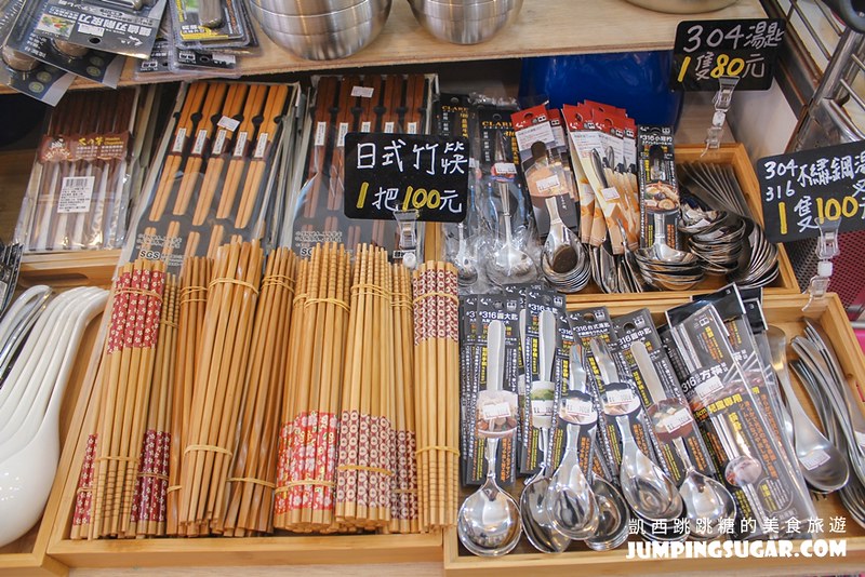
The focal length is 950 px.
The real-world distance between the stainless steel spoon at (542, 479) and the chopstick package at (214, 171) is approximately 0.451 m.
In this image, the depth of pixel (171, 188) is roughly 0.945 m.
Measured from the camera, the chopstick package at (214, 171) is 0.952 m away.
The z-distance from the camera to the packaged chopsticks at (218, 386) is 0.760 m.
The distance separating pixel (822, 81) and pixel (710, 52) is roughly 0.103 m.
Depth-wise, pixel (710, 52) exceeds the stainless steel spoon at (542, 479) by 0.121 m.
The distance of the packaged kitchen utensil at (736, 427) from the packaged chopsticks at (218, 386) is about 0.422 m.
